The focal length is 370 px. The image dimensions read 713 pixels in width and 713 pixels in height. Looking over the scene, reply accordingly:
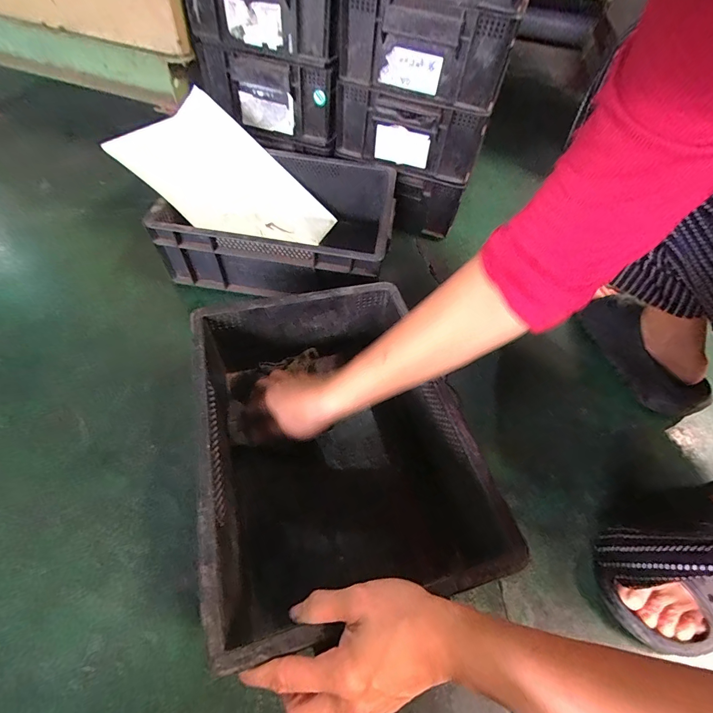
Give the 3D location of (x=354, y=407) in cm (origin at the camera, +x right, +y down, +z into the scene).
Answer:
(-0.2, 5.1, 36.3)

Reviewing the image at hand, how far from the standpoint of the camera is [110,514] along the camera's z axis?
0.39 m

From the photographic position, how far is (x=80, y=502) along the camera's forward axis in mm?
398

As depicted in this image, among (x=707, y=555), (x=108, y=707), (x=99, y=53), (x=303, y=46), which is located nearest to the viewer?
(x=707, y=555)

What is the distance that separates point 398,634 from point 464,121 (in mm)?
660

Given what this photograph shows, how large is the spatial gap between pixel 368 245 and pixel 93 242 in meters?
0.49

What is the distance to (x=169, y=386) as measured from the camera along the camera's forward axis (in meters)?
0.51

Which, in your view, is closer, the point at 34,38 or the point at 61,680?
the point at 61,680

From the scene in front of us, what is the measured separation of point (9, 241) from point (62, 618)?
651mm

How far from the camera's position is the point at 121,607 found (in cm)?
34.6

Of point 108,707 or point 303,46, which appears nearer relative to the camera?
point 108,707

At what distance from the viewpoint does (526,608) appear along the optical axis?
0.37m

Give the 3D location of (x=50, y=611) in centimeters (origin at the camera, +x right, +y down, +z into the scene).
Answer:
(-28.5, 23.7, 33.9)

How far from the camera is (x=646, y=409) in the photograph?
0.52 metres

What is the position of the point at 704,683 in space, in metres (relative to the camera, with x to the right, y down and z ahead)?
(0.177, 0.166, 0.184)

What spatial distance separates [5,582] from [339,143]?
0.75 m

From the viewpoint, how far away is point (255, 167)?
0.72m

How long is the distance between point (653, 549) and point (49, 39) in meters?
1.12

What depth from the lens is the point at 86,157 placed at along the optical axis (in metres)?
0.93

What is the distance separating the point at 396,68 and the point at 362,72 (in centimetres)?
5.7

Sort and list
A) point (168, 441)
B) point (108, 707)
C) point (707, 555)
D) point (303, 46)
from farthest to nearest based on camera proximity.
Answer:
point (303, 46) → point (168, 441) → point (108, 707) → point (707, 555)

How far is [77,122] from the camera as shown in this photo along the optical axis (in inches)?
32.41

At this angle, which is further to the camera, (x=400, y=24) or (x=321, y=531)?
(x=400, y=24)
